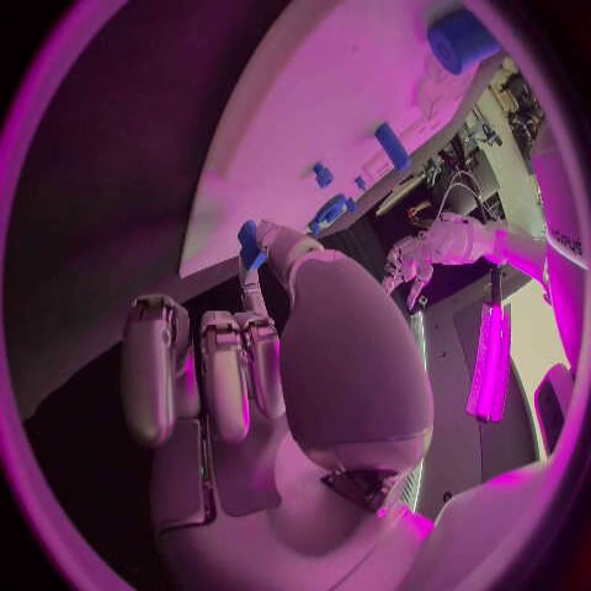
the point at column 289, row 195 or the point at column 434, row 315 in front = point at column 289, row 195
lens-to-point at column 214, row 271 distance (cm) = 21
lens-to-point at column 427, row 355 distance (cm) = 155
